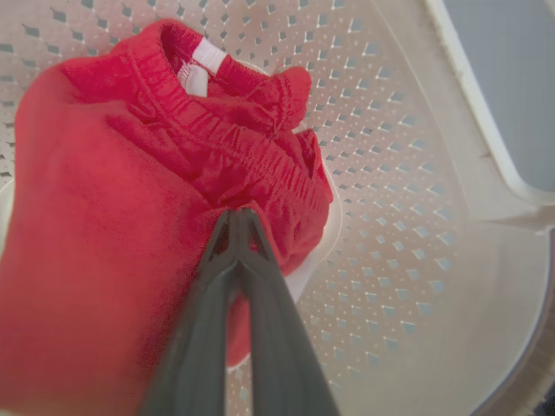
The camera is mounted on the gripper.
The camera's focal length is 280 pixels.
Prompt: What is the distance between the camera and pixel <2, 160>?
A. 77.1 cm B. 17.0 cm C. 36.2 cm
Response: B. 17.0 cm

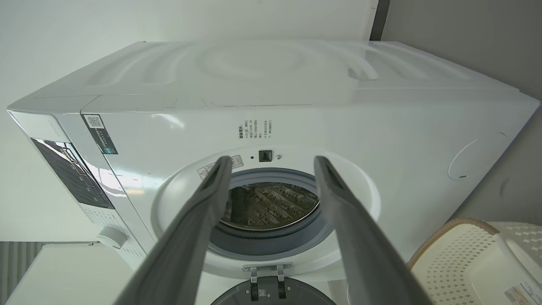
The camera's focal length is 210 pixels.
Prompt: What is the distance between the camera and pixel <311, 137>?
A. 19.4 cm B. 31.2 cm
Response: B. 31.2 cm

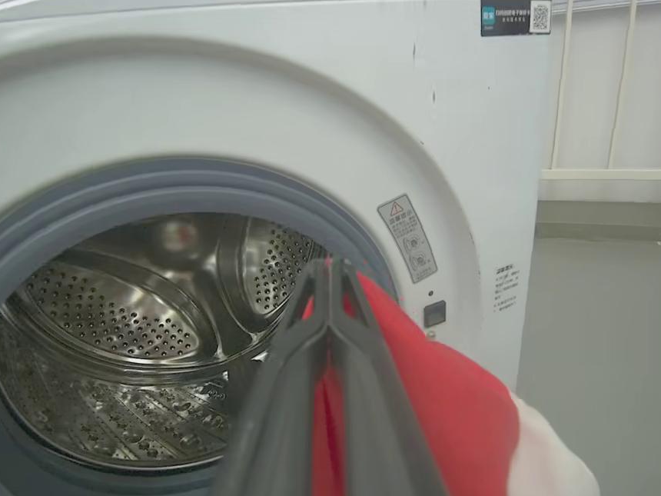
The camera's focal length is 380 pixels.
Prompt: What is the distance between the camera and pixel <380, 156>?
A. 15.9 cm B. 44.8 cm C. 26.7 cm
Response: C. 26.7 cm

